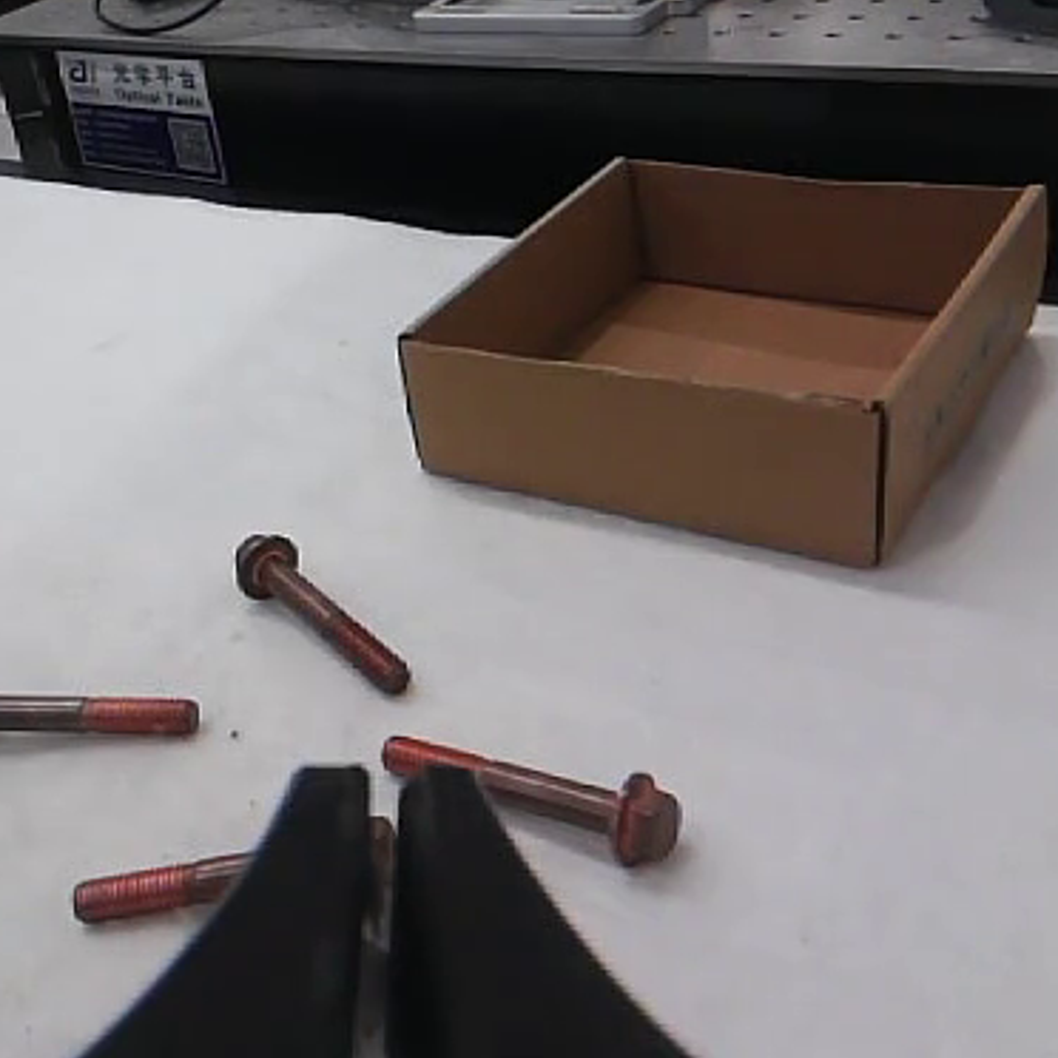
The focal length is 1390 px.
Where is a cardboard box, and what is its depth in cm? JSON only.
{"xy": [738, 354], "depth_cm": 47.8}
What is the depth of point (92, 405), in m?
0.531
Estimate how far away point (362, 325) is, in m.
0.550
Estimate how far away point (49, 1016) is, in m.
0.295
